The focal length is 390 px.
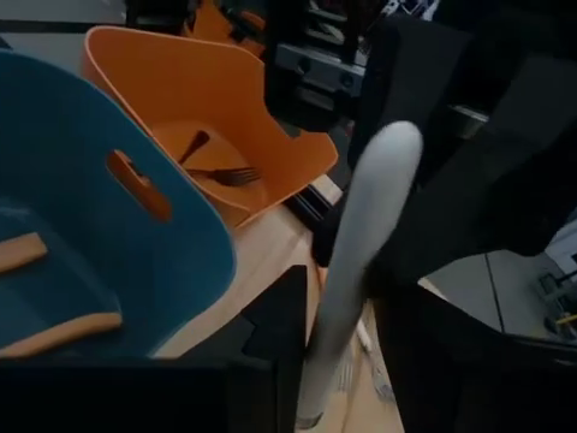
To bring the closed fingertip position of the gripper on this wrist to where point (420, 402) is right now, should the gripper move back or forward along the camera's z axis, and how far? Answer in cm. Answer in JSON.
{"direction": "back", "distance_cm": 3.6}

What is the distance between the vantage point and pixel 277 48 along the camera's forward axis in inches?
6.44

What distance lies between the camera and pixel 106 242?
0.29 metres

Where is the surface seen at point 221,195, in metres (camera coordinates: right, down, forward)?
(-0.079, -0.025, 0.474)

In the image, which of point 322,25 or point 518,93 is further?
point 322,25

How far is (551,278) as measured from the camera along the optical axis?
4.36 metres

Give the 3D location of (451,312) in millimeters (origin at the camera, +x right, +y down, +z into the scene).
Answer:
(32, 19, 74)

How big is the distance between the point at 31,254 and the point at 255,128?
1.037 feet

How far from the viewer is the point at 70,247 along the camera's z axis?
300 millimetres

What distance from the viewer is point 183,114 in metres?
0.48

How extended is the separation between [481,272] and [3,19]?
4.08 meters

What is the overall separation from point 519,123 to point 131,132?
0.765ft

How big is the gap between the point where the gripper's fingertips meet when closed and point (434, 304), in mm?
34

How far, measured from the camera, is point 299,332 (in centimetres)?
8.3

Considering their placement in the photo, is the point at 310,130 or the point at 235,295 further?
the point at 235,295

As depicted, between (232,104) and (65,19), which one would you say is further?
(65,19)

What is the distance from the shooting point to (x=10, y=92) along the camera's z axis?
0.784ft

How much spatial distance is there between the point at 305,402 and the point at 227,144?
0.47 m

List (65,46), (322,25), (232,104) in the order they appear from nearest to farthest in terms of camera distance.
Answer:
(322,25)
(232,104)
(65,46)

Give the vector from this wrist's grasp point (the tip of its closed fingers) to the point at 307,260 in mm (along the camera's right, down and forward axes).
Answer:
(9, 38, 404)

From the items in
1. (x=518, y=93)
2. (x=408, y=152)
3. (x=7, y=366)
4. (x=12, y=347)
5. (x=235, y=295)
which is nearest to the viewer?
(x=7, y=366)

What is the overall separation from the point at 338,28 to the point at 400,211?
0.348 feet

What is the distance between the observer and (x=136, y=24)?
2.32m

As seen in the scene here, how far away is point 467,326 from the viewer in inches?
2.66

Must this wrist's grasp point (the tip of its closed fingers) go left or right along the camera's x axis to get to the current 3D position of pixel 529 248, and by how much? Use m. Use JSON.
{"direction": "right", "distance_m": 0.059}

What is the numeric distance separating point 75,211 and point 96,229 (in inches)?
0.80

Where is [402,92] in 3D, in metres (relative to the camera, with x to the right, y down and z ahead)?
(0.033, -0.036, 0.110)
